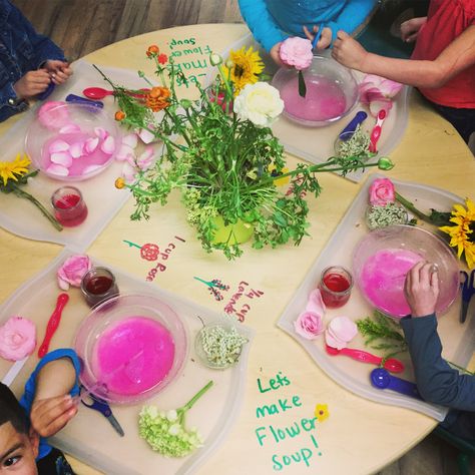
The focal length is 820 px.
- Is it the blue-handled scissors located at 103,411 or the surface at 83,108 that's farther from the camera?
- The surface at 83,108
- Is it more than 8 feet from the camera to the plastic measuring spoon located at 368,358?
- No
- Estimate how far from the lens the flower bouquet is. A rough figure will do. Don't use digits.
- Four feet
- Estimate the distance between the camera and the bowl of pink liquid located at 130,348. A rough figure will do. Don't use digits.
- Four feet
